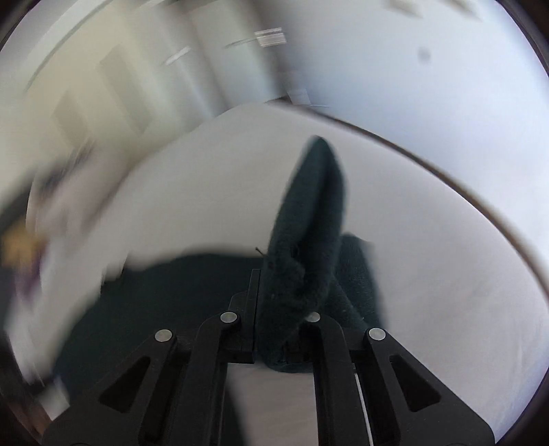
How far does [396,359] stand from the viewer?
0.05 m

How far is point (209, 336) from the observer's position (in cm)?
6.6

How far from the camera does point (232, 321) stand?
0.246 feet

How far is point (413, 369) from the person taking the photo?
0.04 meters

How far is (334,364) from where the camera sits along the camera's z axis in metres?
0.05

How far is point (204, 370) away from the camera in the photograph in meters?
0.05

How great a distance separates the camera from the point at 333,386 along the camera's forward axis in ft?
0.14

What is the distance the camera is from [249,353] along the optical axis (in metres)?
0.07

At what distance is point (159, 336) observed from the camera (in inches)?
2.53
